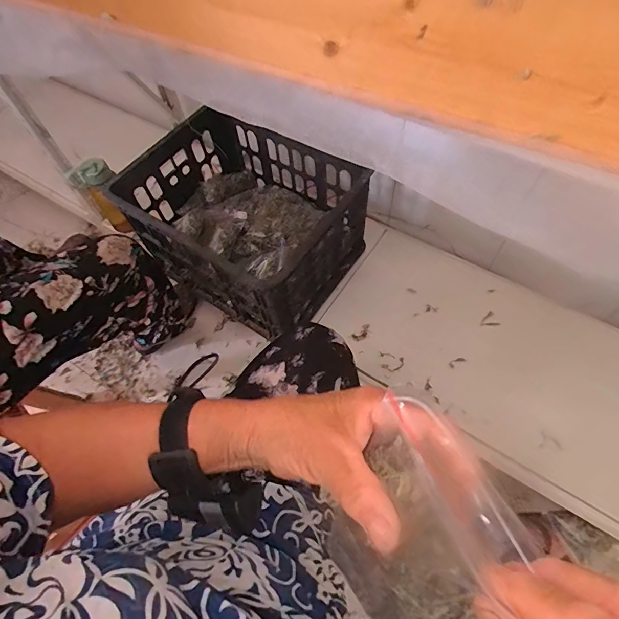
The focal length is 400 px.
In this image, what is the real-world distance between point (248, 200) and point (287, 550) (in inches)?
30.99

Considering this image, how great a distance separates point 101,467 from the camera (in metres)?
0.27

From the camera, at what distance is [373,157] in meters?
0.91

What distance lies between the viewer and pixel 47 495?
0.27 metres

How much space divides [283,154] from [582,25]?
2.869 ft

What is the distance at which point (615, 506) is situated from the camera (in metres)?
0.68

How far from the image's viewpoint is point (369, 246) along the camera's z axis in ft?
3.33

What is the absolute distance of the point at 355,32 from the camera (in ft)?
0.74

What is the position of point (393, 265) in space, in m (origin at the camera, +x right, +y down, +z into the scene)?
(0.210, -0.109, 0.992)

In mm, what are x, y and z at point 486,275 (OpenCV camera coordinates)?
(443, -85, 998)

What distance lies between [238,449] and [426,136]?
813 millimetres

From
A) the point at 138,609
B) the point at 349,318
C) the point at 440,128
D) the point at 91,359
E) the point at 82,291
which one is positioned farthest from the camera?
the point at 91,359

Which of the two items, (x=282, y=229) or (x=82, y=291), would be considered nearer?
(x=82, y=291)

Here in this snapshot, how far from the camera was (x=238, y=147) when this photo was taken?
1.09 m

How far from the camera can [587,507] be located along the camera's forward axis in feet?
2.29

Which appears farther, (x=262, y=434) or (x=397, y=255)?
(x=397, y=255)

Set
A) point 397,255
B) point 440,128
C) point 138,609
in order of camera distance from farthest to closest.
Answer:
point 397,255 > point 440,128 > point 138,609

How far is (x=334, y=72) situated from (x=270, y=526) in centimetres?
40.2

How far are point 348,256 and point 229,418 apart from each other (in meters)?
0.75

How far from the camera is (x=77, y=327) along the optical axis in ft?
2.02

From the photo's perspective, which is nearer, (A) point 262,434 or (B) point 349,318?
(A) point 262,434

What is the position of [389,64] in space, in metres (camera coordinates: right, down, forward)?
(0.046, -0.142, 0.231)

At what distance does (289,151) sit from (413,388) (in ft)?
2.02
